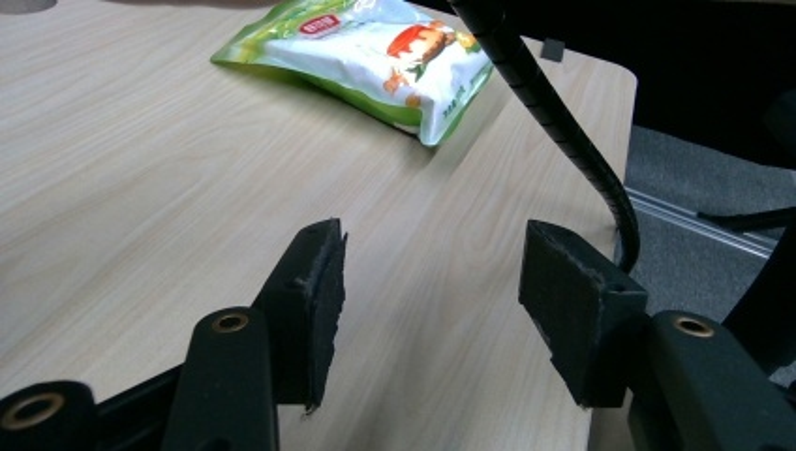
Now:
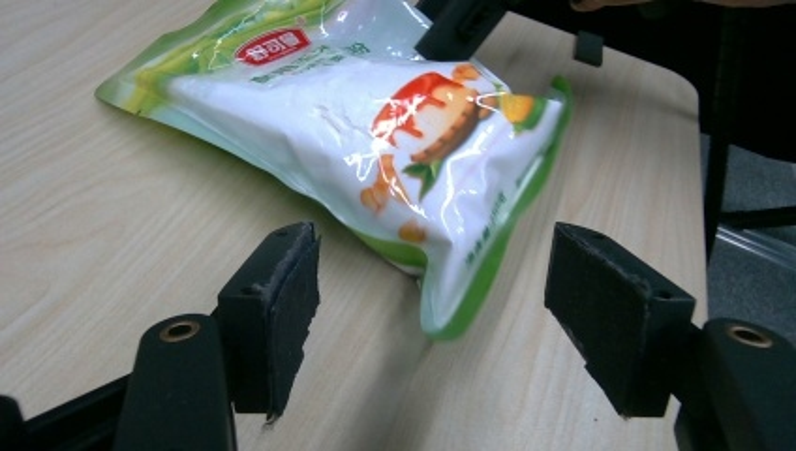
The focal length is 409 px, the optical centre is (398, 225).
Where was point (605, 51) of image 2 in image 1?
[565, 52]
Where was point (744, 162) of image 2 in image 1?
[742, 172]
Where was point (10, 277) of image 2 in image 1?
[178, 171]
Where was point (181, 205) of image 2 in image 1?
[270, 139]
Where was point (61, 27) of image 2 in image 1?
[179, 41]
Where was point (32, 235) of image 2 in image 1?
[186, 152]
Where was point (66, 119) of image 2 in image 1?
[192, 93]
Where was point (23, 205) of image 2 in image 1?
[177, 138]
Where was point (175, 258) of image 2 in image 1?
[270, 165]
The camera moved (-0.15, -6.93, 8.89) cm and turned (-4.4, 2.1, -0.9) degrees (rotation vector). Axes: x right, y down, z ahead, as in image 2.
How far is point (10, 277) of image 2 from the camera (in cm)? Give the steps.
Match in image 1: (178, 171)
Lens distortion: small
Without the rotation = (178, 171) rotated by (4.4, -2.1, 0.9) degrees = (156, 133)
Shift in x = 156 − 10 = 146 px
Pixels from centre = 156 − 398 = -242 px
Depth = (focal length × move right − pixels from centre × move ahead) ÷ shift = (409 × (-0.15) − (-242) × 8.89) ÷ 146 = (-61.35 − (-2151.38)) ÷ 146 = 2090.03 ÷ 146 = 14.3 cm
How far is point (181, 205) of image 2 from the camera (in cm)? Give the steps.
Match in image 1: (270, 139)
Lens distortion: small
Without the rotation = (270, 139) rotated by (4.4, -2.1, 0.9) degrees = (252, 102)
Shift in y = 102 − 205 = -103 px
Pixels from centre = 102 − 225 = -123 px
Depth = (focal length × move down − pixels from centre × move ahead) ÷ shift = (409 × (-6.93) − (-123) × 8.89) ÷ (-103) = (-2834.37 − (-1093.47)) ÷ (-103) = -1740.9 ÷ (-103) = 16.9 cm
